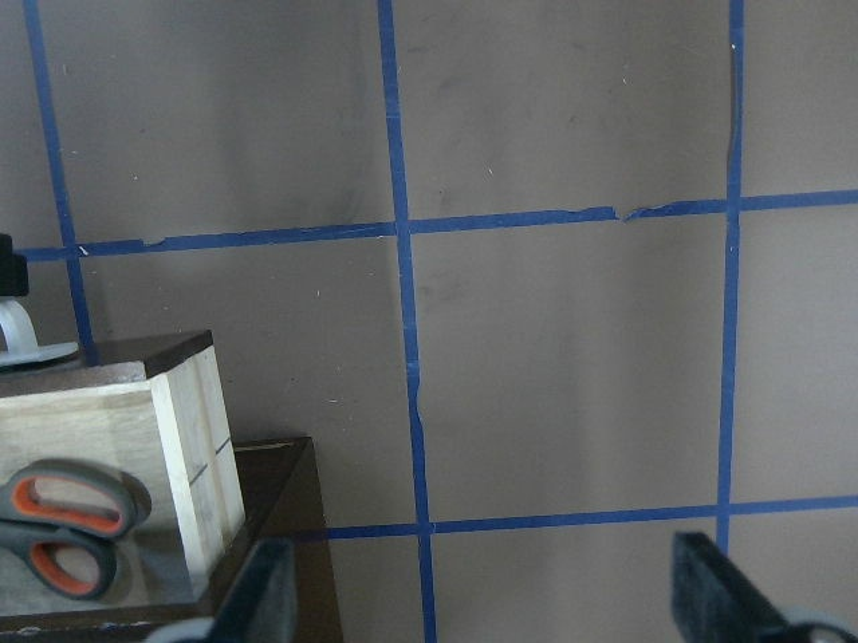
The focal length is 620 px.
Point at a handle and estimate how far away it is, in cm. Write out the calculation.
Pixel: (109, 516)
Endpoints: (64, 526), (76, 462)
Size in the image = √((76 - 64)² + (526 - 462)²) = 65 px
Physical size ≈ 3.3 cm
Depth = focal length · physical size / size in the image = 620 · 3.3 / 65 = 31.5 cm
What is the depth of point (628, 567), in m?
0.508
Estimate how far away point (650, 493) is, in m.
0.494
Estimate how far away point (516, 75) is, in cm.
43.1
